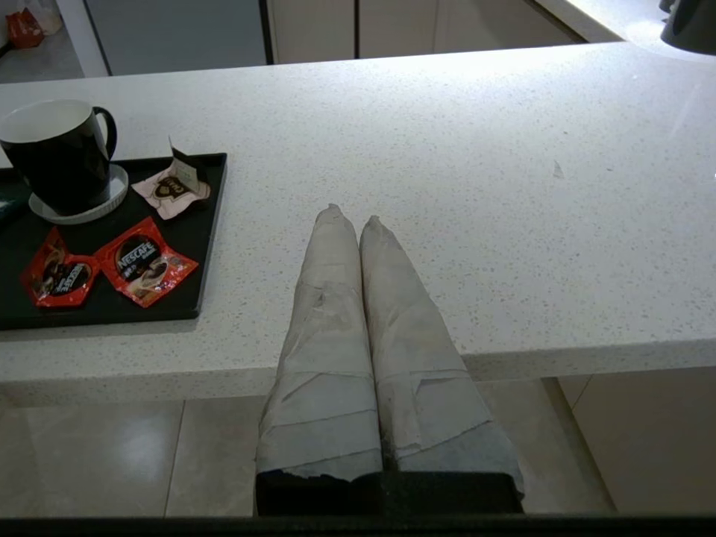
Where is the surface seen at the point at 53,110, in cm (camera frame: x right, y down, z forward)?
(-27.5, -14.3, 40.8)

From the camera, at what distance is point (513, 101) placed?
0.628m

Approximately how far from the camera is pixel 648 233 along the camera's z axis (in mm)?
450

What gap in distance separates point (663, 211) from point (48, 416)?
1377 mm

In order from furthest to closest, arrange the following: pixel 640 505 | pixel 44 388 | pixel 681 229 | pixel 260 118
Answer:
pixel 640 505 → pixel 260 118 → pixel 681 229 → pixel 44 388

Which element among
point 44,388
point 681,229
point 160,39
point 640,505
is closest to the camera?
point 44,388

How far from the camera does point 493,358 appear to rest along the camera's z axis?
0.360 meters

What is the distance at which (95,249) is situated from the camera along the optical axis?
42.9 cm

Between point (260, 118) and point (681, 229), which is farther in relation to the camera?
point (260, 118)

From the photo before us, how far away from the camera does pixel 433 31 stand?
1751 mm

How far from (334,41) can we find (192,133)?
4.366 ft

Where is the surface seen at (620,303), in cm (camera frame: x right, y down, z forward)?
(20.3, 2.8, 39.0)

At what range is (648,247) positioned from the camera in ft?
1.428

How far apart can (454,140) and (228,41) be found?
4.507 feet

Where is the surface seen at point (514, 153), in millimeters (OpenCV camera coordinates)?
(169, -126, 542)

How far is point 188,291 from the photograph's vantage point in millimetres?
385

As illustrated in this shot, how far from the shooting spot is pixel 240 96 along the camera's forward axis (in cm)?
63.5

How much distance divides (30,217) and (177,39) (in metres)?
1.394

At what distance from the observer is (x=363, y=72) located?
2.267ft

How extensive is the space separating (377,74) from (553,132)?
0.256 metres

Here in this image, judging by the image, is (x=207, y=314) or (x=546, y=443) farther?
(x=546, y=443)

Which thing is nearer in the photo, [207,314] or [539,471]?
[207,314]

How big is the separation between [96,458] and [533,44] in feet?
4.645
